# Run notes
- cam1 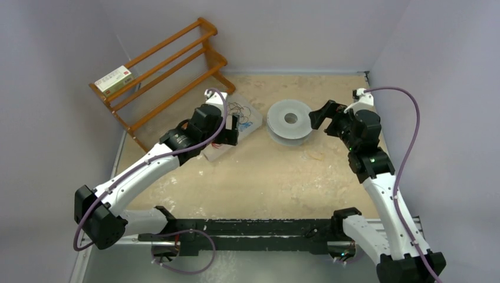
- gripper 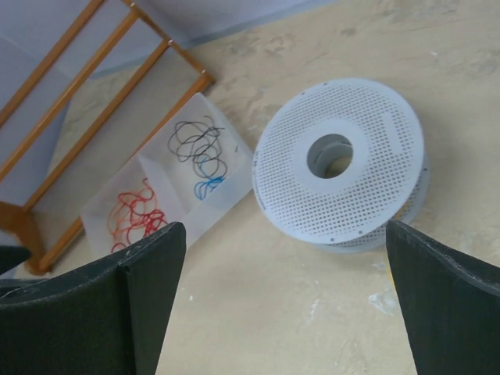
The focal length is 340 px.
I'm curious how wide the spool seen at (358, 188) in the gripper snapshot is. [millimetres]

195

